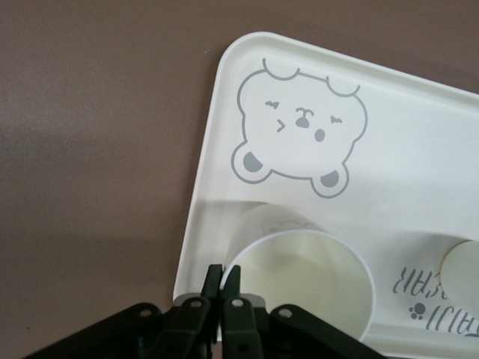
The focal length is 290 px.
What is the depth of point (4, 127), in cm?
18.7
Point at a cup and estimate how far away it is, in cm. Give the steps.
Location: (459, 267)
Opposite edges: (459, 244), (459, 305)
Size in the image = 305 − 244 = 61 px
Actual size ≈ 4.9 cm
Depth = focal length × actual size / size in the image = 290 × 4.9 / 61 = 23.3 cm
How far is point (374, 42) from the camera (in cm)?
22.2
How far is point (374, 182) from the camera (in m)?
0.228
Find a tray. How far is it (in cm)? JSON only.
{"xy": [373, 158], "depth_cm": 22.6}
